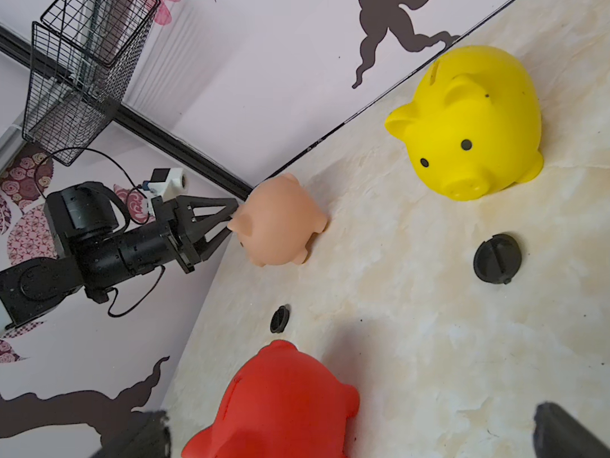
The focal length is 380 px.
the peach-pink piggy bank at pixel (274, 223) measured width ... 110 millimetres
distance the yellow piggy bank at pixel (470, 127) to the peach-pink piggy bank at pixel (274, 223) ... 310 millimetres
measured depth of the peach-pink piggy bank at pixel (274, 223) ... 502 millimetres
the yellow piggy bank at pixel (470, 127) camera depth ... 260 millimetres
